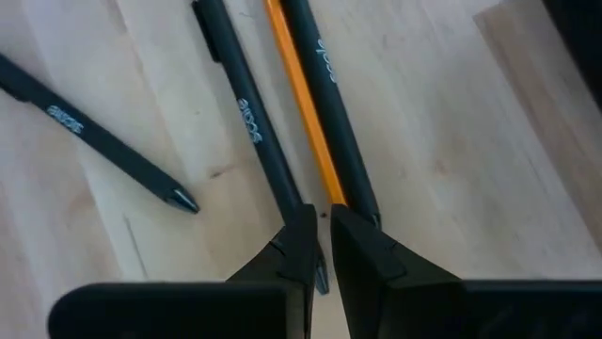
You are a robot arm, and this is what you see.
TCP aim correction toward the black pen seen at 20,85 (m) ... 0.14 left, 0.04 up
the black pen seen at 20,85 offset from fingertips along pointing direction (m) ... 0.05
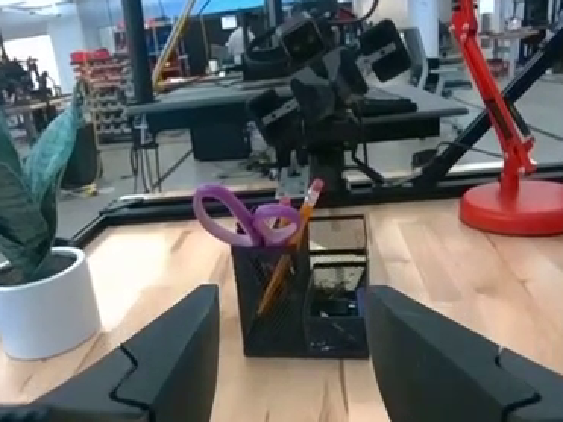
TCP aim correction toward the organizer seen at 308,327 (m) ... 0.04 right, 0.16 down
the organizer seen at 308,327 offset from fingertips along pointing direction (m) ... 0.24
